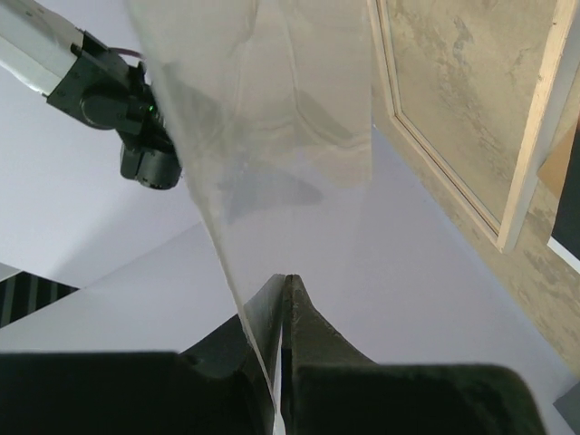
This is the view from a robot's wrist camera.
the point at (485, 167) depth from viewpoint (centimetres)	51.2
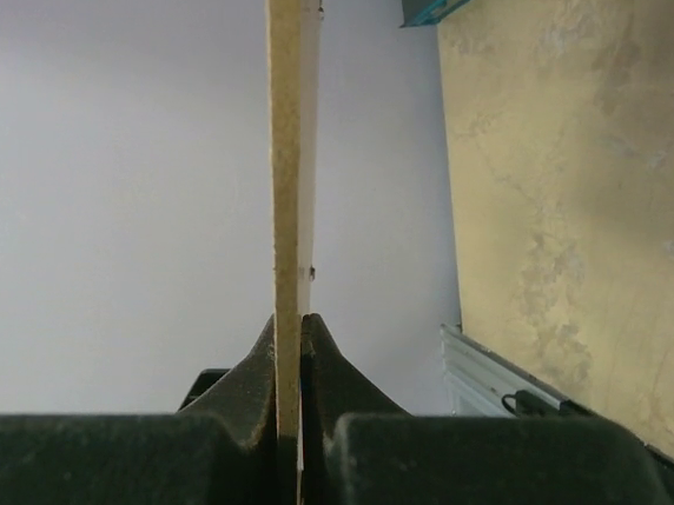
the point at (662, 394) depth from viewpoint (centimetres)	43.4
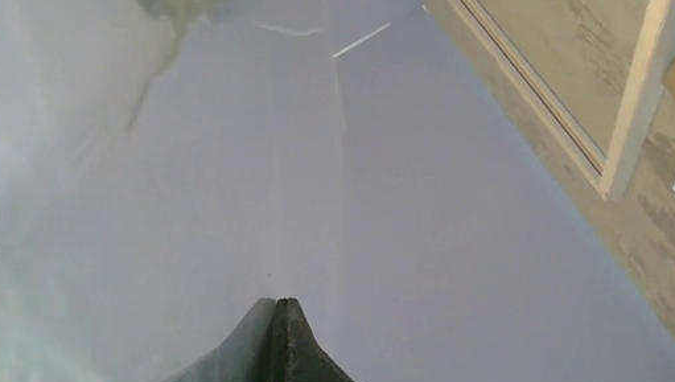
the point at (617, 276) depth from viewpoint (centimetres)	72.0
